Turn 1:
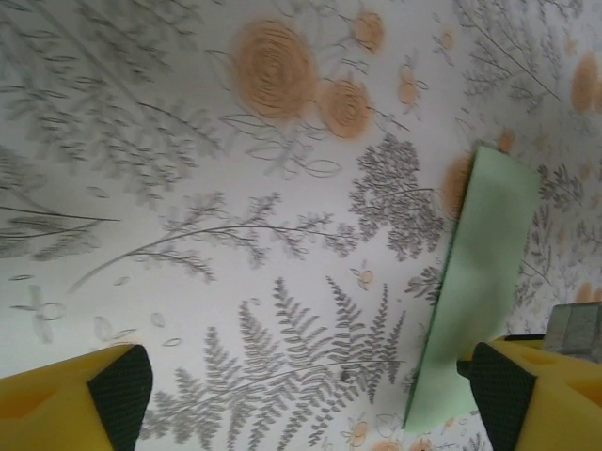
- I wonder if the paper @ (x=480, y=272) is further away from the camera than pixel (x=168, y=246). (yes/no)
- yes
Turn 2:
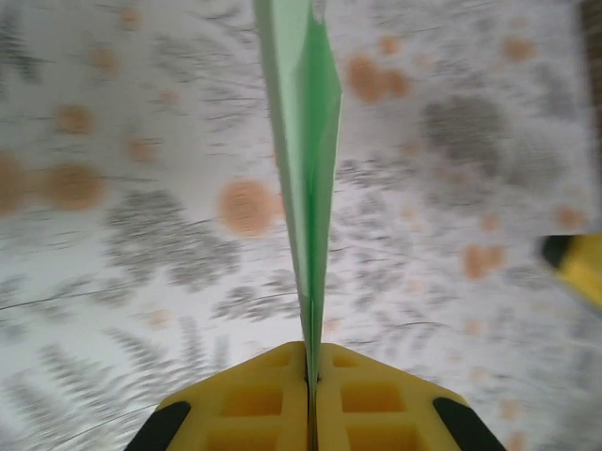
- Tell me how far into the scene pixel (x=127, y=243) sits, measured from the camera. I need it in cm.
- 22 centimetres
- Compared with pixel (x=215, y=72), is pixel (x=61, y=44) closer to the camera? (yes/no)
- yes
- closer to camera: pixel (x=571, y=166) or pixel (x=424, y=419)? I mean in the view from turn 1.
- pixel (x=424, y=419)
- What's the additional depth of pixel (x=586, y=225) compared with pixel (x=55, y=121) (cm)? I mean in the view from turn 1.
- 24 centimetres
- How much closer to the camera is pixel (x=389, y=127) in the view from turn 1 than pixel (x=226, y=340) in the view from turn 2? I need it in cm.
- 5 centimetres
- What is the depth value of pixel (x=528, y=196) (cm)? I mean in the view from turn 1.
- 28 centimetres
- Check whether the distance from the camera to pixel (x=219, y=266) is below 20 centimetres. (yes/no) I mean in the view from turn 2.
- no
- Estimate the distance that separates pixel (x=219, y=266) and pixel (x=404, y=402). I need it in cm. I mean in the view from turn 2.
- 20 centimetres
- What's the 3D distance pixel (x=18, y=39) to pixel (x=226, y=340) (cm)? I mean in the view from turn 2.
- 21 centimetres
